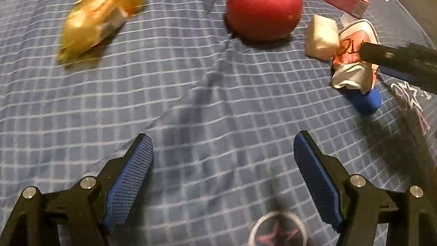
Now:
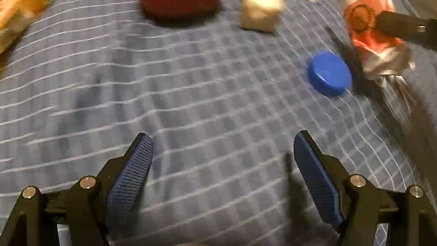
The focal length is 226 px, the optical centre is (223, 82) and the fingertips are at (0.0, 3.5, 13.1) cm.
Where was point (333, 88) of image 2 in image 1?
[370, 108]
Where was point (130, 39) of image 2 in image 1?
[229, 52]
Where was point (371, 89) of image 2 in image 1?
[398, 112]
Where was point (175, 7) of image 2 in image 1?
[262, 32]
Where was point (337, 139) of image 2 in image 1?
[367, 149]
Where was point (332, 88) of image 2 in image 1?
[370, 108]
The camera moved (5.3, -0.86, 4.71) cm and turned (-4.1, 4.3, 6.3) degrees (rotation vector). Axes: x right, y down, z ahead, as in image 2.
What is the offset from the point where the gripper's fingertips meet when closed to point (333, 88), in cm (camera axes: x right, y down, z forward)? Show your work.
Match in image 1: (370, 108)
Lens distortion: too large to triangulate
Depth ≈ 15.7 cm
Right of the camera ≈ 8.3 cm
Down from the camera ≈ 0.5 cm
From the fingertips = (right, down, depth) - fingertips = (8.3, 0.5, 15.7) - (0.0, 3.5, 13.1) = (8.3, -3.0, 2.6) cm
Is that point where the fingertips would close? no
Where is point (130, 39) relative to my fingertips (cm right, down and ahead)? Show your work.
Match in image 1: (229, 52)
Lens distortion: too large to triangulate
Depth ≈ 15.3 cm
Right of the camera ≈ -6.7 cm
Down from the camera ≈ -3.1 cm
From the fingertips = (right, down, depth) - fingertips = (-6.7, -3.1, 15.3) - (0.0, 3.5, 13.1) = (-6.7, -6.6, 2.2) cm
Is that point where the fingertips would close? no
